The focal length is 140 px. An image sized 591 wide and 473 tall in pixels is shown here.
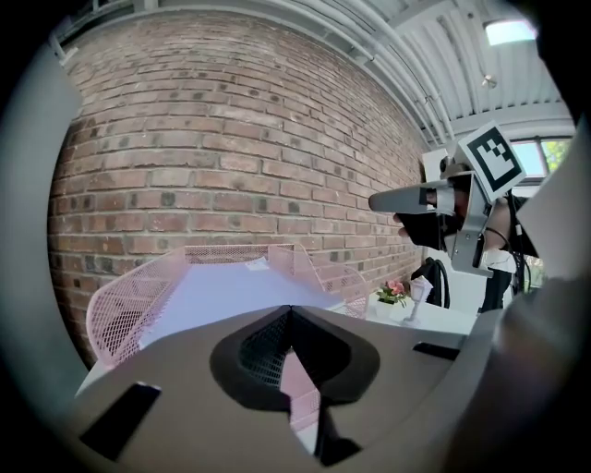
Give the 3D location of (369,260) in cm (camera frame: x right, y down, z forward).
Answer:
(38.5, 12.2, 65.5)

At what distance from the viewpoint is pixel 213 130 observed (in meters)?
0.314

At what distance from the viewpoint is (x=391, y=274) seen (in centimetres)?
78.8

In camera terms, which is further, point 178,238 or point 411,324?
point 411,324

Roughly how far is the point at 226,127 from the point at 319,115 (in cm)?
39.3

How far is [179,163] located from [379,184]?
872 mm

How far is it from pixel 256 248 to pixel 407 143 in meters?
1.595

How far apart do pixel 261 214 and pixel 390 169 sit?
87.3 centimetres

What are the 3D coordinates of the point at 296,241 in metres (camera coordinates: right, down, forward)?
(0.009, 0.015, 0.456)

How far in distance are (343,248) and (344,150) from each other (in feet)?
1.429

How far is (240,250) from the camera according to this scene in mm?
372

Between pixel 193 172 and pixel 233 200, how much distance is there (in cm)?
13.5

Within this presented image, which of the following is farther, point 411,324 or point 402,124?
point 402,124

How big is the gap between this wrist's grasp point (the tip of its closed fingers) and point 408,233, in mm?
182

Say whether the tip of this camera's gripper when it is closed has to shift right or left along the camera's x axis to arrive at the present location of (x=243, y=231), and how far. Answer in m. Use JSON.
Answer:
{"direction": "left", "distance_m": 0.150}

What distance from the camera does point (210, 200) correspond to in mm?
331

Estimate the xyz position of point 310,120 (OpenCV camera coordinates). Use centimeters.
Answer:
(6.6, -46.4, 45.9)

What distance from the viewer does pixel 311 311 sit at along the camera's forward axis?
0.309 ft

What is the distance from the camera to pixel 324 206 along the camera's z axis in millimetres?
501

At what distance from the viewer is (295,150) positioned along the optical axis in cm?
43.7

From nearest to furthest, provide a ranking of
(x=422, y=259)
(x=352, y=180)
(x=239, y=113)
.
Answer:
(x=239, y=113)
(x=352, y=180)
(x=422, y=259)

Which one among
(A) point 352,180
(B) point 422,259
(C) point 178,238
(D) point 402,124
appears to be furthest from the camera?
(B) point 422,259

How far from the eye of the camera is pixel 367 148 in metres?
0.629

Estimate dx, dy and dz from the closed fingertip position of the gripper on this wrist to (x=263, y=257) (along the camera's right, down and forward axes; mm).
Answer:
(-98, 6, 292)

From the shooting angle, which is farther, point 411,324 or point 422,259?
point 422,259

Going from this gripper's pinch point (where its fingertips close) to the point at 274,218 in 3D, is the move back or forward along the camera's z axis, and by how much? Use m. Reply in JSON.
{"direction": "forward", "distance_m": 0.307}

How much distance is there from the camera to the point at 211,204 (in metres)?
0.334
